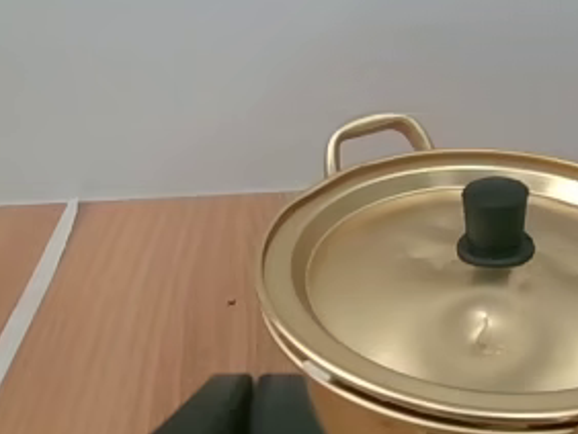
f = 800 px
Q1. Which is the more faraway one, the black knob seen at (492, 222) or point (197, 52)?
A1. Point (197, 52) is more distant.

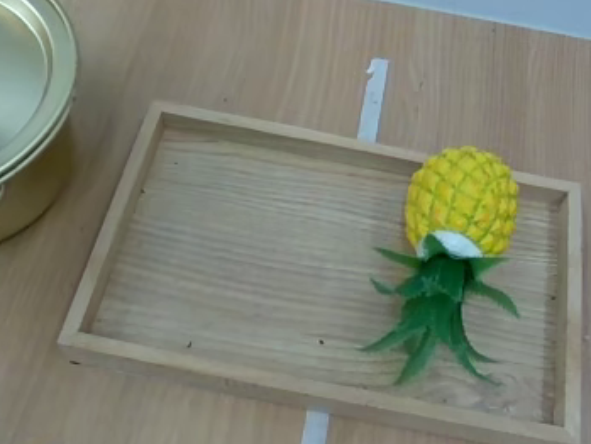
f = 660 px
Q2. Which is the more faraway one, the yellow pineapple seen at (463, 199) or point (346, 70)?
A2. Point (346, 70) is more distant.

